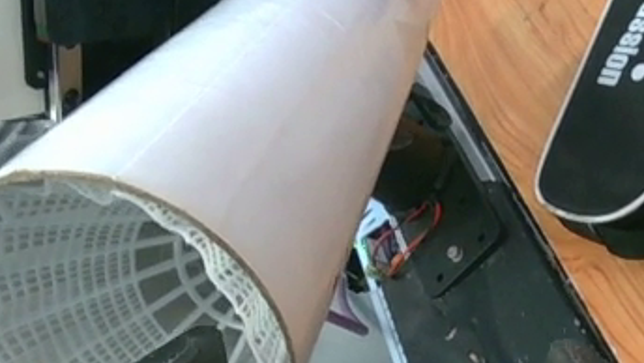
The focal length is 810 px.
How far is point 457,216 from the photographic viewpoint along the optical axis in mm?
546

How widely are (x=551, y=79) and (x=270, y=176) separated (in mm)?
418

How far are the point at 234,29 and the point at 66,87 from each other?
95 mm

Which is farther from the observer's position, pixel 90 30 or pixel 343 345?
pixel 343 345

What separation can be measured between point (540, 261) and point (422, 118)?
0.562ft

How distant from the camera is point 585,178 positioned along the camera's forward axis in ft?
1.456

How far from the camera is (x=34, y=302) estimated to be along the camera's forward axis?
0.175m

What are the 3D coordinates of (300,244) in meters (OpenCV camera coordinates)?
(-0.004, 0.013, 0.160)

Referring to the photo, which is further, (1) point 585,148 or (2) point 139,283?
(1) point 585,148

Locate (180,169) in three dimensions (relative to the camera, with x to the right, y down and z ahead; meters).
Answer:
(-0.025, -0.002, 0.151)

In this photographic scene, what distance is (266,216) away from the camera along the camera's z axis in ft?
0.508

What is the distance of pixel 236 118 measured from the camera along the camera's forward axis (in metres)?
0.175

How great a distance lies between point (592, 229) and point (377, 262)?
0.206 metres

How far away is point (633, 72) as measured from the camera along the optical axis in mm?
451

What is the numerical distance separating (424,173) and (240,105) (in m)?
0.394

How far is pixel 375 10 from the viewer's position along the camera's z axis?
10.26 inches

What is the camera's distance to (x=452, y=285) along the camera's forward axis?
0.525 meters

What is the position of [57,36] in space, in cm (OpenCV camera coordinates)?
(-8.4, -4.6, 27.3)

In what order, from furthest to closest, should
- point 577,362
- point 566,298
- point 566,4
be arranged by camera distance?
point 566,4 → point 566,298 → point 577,362

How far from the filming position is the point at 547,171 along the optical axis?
0.474 m

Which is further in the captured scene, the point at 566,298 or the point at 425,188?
the point at 425,188

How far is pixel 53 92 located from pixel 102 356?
5.22 inches

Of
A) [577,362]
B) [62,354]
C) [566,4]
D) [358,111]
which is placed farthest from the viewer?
[566,4]
